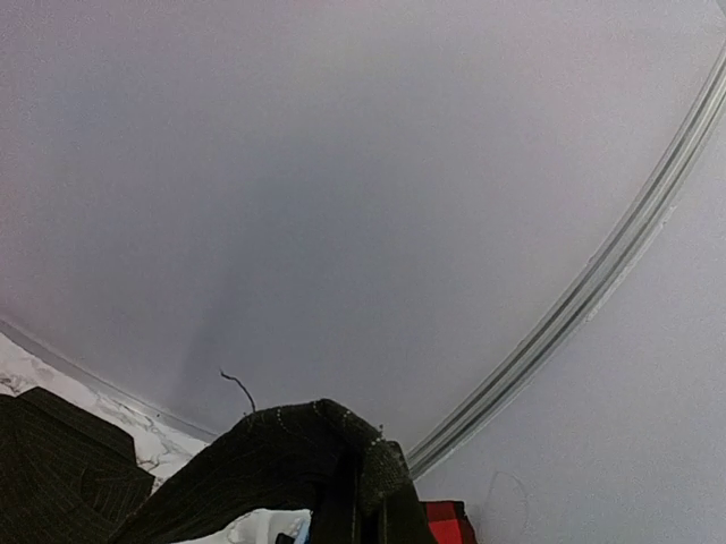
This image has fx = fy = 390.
- depth at the spot at (x=53, y=452): 32.2 cm.
- viewer distance to the spot at (x=611, y=319): 41.1 cm.
- further back: the spot at (x=555, y=235) or the spot at (x=305, y=66): The spot at (x=555, y=235).
- the spot at (x=548, y=517) to the spot at (x=116, y=516) straight line: 48.1 cm.
- measured depth of the spot at (x=548, y=517): 34.2 cm.
- depth reading for the spot at (x=407, y=501): 6.6 cm.
- the spot at (x=116, y=516) depth estimate: 31.2 cm.
- direct distance the spot at (x=53, y=452)–the spot at (x=555, y=235): 64.9 cm.
